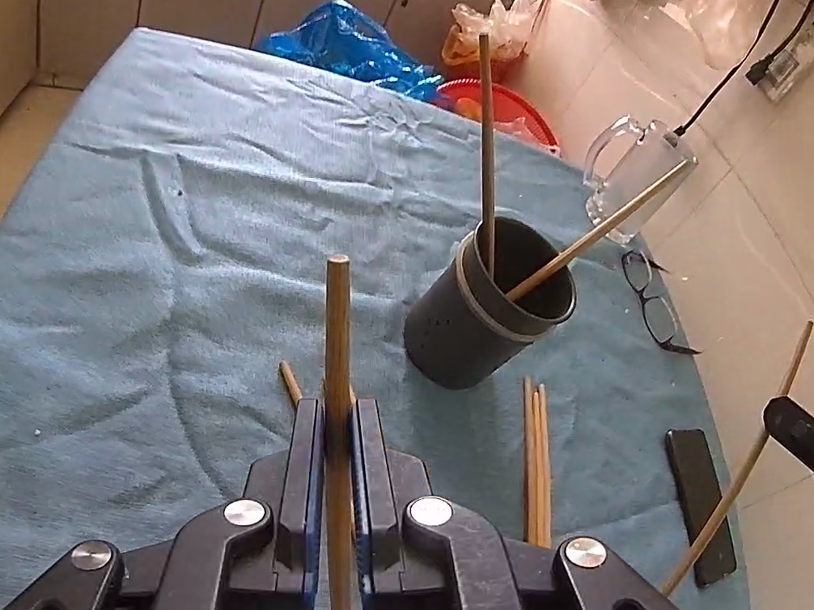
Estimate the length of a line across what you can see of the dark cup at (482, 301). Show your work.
True size ≈ 12.5 cm
Opposite edges: (408, 356), (554, 249)
Apparent size = √((554 - 408)² + (356 - 249)²) = 181 px
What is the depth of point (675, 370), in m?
0.457
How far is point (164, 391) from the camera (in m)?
0.271
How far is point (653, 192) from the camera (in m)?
0.278
